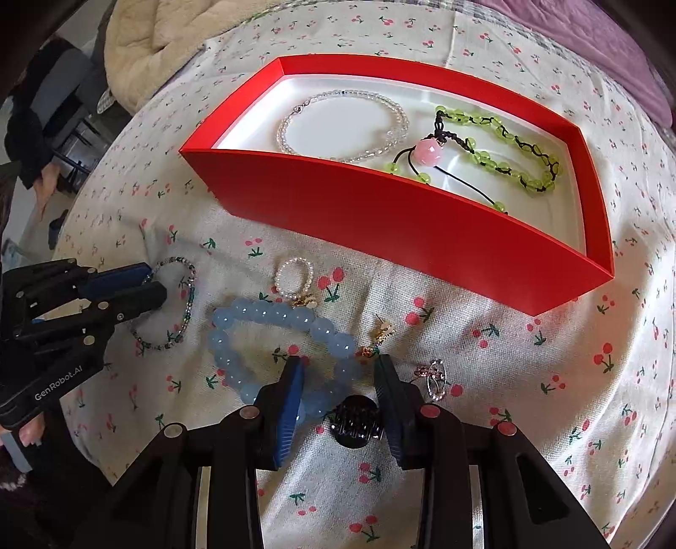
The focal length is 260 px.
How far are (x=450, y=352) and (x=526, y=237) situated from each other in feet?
0.206

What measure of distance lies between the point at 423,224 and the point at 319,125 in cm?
7.4

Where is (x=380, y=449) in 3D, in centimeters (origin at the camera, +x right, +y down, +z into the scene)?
(1.8, 6.7, 9.9)

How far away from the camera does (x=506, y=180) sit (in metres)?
0.086

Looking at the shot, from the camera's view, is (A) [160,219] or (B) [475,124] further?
(A) [160,219]

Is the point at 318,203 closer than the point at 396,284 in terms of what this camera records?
Yes

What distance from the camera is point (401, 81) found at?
10.0cm

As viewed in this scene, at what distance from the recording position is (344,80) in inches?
4.22

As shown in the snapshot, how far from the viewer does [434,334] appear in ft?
0.359

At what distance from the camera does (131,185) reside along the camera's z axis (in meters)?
0.173

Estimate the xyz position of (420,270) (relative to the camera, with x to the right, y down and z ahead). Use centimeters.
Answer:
(3.7, -1.2, 11.3)

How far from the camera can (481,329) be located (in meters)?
0.107

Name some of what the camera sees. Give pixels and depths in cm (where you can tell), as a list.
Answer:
- silver charm (435, 378): 10.5 cm
- thin green-beaded bracelet (168, 308)
- green bead bracelet (499, 143)
- red box (422, 220): 7.8 cm
- black hair clip (355, 422): 9.6 cm
- clear bead bracelet (342, 126)

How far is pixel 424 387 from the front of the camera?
10.6cm

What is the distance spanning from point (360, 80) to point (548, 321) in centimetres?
16.0

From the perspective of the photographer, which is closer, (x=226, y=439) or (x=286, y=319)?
(x=226, y=439)

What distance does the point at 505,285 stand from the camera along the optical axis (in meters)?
0.091

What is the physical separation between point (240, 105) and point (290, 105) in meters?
0.027
